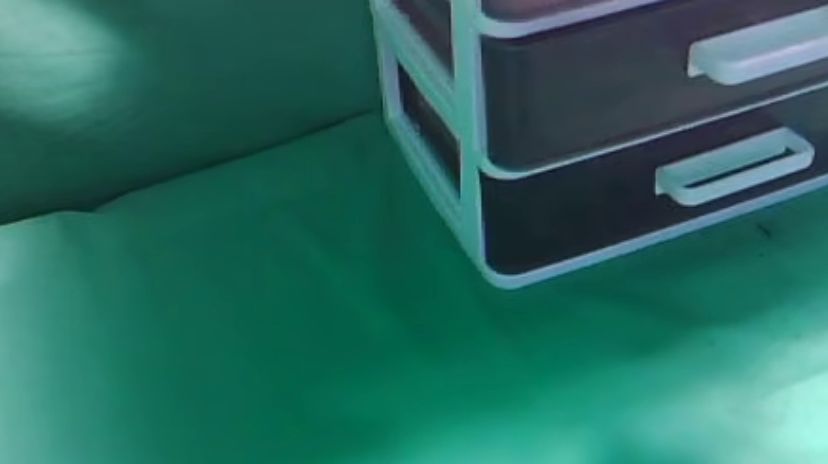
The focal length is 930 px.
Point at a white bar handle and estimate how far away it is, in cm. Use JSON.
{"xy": [755, 161], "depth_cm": 62.1}
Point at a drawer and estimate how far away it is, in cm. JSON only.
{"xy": [582, 209], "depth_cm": 60.8}
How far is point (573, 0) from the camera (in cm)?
49.6
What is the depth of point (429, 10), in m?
0.596
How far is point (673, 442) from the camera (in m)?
0.542
